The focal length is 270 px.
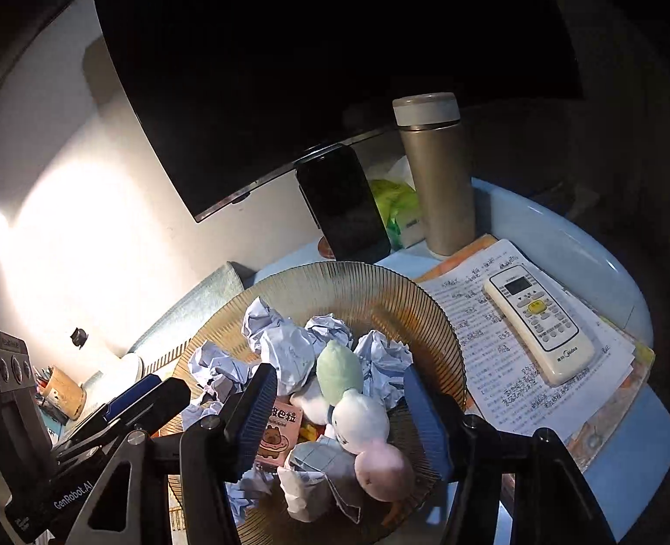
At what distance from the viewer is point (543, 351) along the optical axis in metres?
0.160

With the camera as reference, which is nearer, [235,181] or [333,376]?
[333,376]

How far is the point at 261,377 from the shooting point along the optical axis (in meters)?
0.100

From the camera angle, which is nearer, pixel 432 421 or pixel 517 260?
pixel 432 421

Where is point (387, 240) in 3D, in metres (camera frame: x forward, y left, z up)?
(0.370, -0.073, 0.046)

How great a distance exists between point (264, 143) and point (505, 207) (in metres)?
0.292

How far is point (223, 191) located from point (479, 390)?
335 mm

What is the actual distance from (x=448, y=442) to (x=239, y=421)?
0.064m

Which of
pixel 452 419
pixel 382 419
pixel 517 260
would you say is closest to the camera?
pixel 452 419

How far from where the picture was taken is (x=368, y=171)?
0.403m

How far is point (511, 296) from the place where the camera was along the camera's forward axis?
21.3 cm

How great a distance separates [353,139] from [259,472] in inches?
14.17

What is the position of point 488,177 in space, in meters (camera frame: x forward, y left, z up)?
(0.448, -0.303, 0.197)

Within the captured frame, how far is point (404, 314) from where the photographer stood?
24.4 cm

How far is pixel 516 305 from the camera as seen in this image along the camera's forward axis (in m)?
0.202

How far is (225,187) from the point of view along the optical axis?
0.956 ft

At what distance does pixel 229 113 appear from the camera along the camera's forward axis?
0.805 ft

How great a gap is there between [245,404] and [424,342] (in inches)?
6.83

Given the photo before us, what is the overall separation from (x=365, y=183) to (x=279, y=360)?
0.239 metres

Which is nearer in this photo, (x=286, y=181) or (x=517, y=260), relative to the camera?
(x=517, y=260)

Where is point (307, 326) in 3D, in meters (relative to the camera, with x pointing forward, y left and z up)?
(0.250, 0.027, -0.051)

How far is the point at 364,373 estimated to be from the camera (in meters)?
0.183

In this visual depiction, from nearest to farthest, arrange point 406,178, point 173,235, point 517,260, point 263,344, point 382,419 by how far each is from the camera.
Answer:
point 382,419 < point 263,344 < point 517,260 < point 406,178 < point 173,235
